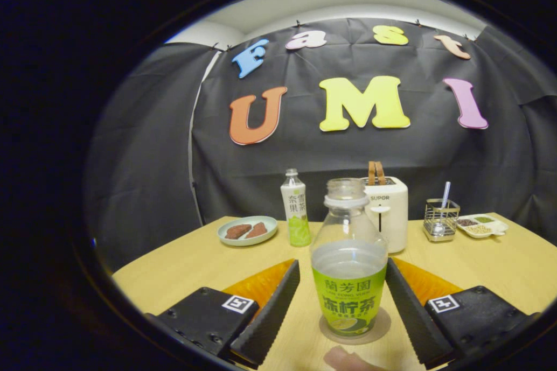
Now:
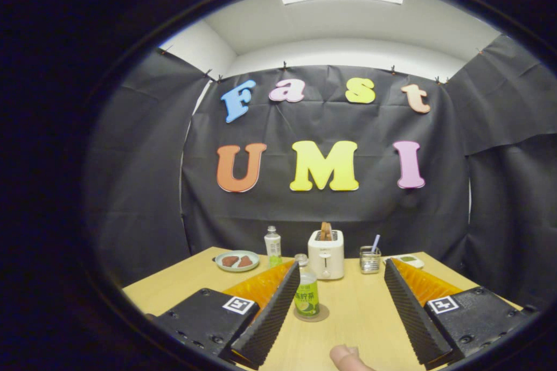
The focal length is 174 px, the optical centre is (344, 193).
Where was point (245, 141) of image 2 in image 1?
[261, 89]
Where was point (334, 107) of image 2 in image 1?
[364, 48]
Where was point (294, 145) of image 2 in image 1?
[321, 83]
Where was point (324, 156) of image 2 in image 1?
[361, 91]
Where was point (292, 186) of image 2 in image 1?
[322, 126]
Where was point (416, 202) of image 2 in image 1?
[480, 149]
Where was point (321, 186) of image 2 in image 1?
[361, 123]
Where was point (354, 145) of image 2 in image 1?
[397, 80]
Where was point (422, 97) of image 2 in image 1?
[458, 46]
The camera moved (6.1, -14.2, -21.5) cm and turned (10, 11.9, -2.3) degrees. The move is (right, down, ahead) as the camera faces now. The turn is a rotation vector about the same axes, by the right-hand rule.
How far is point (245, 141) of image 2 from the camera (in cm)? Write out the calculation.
In image 1: (261, 89)
Lens distortion: too large to triangulate
Estimated depth ≈ 80.9 cm
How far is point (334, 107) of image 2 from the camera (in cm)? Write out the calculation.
In image 1: (364, 48)
Lens distortion: too large to triangulate
Estimated depth ≈ 87.8 cm
